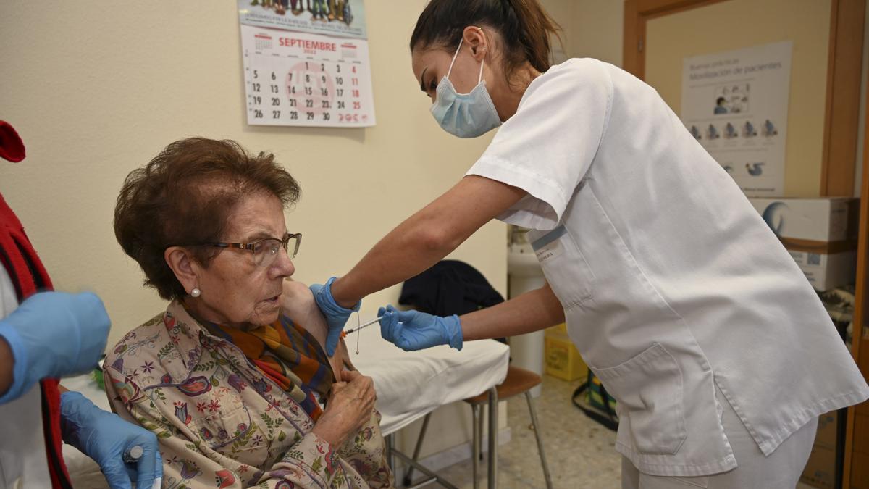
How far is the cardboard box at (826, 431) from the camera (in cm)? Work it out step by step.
Opposite edges: (832, 411), (828, 448)
Real span ≈ 15.6 cm
Span in the image = √((832 − 828)² + (448 − 411)²) = 37 px
Focal length ≈ 560 px
Depth = focal length × real span / span in the image = 560 × 15.6 / 37 = 236.1 cm
